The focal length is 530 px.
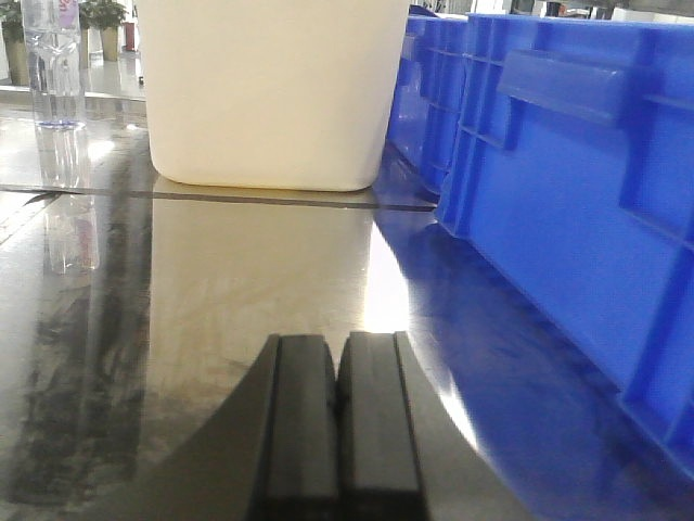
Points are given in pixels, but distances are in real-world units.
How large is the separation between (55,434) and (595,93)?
0.272 m

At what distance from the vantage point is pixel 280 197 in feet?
1.623

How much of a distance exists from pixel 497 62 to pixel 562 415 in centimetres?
21.8

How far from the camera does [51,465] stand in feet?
0.635

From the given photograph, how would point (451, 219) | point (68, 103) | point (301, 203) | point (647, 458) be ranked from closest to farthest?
point (647, 458) < point (451, 219) < point (301, 203) < point (68, 103)

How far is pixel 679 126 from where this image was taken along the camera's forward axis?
218mm

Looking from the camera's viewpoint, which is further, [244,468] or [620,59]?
[620,59]

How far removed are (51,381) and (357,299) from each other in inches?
6.59

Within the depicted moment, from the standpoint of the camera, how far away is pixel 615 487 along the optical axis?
20.8cm

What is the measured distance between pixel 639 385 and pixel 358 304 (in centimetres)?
14.8

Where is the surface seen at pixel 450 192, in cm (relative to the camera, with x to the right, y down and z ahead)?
(9.1, -3.4, 42.0)

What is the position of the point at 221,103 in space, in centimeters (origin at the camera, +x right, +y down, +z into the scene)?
(-9.8, -11.5, 46.6)

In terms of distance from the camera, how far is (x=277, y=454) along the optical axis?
77mm

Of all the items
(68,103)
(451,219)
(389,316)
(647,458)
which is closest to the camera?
(647,458)

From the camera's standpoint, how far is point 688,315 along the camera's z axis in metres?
0.218

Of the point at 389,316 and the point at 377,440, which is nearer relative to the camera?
the point at 377,440

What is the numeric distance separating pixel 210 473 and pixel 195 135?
0.438 metres

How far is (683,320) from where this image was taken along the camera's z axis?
22.1cm

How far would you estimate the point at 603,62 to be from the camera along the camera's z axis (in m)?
0.252

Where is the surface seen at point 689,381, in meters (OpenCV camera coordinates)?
(0.143, 0.058, 0.217)

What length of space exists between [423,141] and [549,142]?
25.3 centimetres

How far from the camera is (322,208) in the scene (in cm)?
47.4

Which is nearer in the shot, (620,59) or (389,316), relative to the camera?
(620,59)
